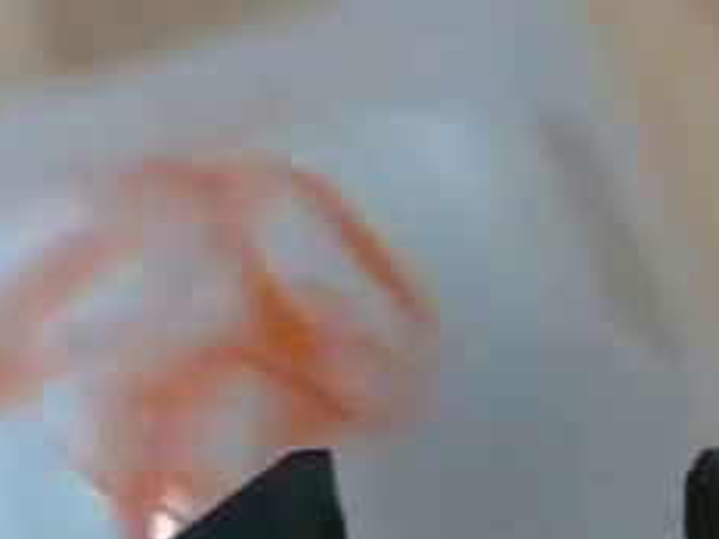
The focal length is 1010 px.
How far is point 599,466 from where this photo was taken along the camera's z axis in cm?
25.5

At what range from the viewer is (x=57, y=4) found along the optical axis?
28.2 cm

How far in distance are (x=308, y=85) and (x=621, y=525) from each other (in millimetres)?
142

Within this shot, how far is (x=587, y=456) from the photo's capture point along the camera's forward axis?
0.839ft

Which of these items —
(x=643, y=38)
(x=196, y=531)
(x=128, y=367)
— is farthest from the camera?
(x=643, y=38)

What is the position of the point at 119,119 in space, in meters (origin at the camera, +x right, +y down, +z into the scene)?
(-0.062, -0.039, 0.274)

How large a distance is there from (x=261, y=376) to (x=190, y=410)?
0.76 inches

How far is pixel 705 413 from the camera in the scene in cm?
25.9

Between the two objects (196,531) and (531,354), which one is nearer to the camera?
(196,531)

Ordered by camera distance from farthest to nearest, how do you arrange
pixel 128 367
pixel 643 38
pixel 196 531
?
1. pixel 643 38
2. pixel 128 367
3. pixel 196 531

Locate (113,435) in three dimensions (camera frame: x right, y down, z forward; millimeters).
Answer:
(-60, 41, 252)

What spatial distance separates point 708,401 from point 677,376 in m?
0.010

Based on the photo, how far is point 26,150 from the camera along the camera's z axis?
27.1 cm

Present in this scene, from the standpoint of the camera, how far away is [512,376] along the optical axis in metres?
0.259

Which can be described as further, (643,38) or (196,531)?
(643,38)

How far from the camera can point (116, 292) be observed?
0.857 ft

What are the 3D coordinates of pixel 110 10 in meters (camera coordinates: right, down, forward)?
(-0.066, -0.069, 0.281)

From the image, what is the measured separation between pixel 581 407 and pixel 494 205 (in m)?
0.058

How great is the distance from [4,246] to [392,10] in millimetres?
119

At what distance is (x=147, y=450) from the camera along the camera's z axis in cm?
25.1

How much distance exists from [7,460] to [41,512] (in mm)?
16

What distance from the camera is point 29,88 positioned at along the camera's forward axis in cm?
27.6

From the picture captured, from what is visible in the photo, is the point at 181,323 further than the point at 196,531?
Yes
